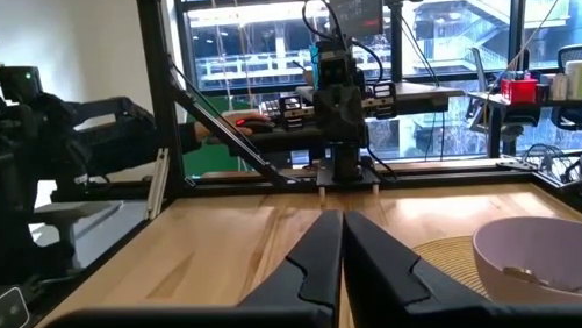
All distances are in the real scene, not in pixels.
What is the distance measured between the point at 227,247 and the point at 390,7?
44.17 inches

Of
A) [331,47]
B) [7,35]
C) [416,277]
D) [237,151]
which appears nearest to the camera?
[416,277]

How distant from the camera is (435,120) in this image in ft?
10.880

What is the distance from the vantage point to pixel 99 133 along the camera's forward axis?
827 millimetres

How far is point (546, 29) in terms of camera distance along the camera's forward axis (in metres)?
3.226

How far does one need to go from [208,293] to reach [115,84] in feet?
10.968

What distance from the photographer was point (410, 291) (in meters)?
0.061

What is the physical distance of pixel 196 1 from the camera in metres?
3.411

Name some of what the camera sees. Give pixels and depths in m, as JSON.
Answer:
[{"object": "table", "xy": [430, 220], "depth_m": 0.597}]

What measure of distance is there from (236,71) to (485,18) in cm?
229.8

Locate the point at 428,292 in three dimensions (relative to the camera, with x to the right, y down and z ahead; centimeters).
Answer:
(2.2, 2.1, 6.0)

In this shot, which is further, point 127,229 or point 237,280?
point 127,229

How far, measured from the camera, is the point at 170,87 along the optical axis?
738mm

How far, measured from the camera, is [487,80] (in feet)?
9.949

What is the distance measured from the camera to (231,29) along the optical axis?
3425 millimetres

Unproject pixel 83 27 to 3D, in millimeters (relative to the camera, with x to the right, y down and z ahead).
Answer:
(-1682, -1106, 3110)

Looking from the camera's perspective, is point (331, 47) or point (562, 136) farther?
point (562, 136)

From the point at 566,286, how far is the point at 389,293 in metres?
0.413
